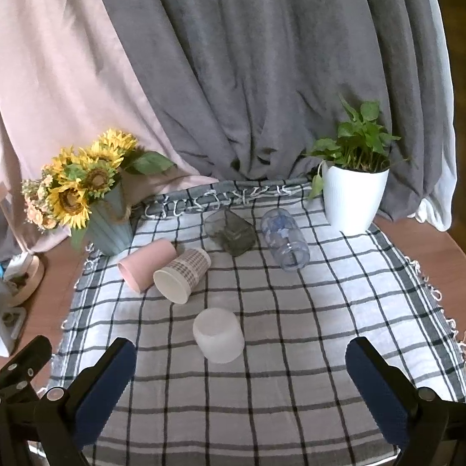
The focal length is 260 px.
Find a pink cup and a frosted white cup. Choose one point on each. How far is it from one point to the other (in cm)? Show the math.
Pink cup: at (138, 267), depth ≈ 43.4 cm
Frosted white cup: at (216, 330), depth ≈ 32.5 cm
Difference across the image ≈ 17.1 cm
Depth difference = 43.4 − 32.5 = 10.9 cm
Total distance = √(difference across the image² + depth difference²) = √(17.1² + 10.9²) = 20.3 cm
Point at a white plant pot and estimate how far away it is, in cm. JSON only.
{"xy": [353, 194], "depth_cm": 43.8}
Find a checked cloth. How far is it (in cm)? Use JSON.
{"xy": [279, 414], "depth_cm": 29.0}
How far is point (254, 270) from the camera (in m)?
0.477
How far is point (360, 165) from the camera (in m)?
0.445
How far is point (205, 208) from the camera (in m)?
0.633
